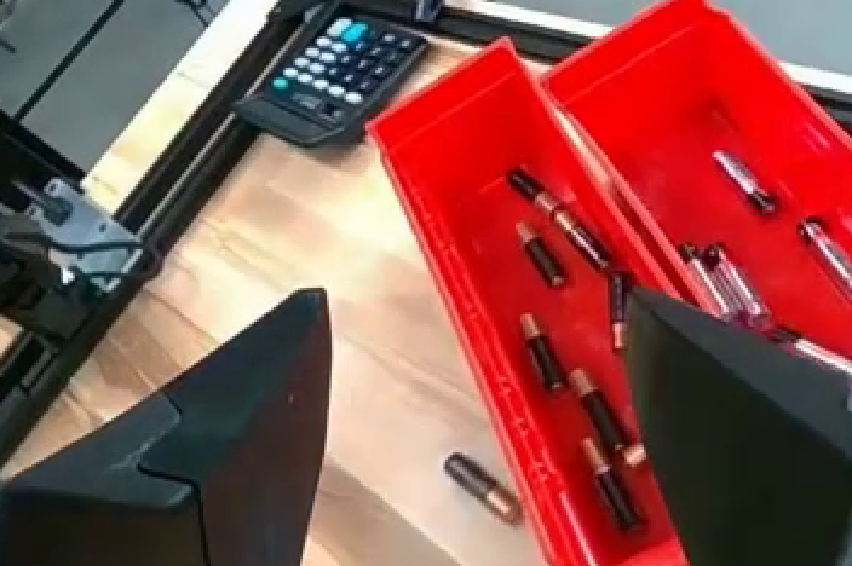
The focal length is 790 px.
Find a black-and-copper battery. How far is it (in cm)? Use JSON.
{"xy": [473, 477], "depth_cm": 44.5}
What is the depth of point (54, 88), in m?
2.801
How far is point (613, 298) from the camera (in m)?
0.457
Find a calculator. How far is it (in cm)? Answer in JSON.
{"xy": [337, 76], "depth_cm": 66.7}
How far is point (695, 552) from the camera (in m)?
0.085
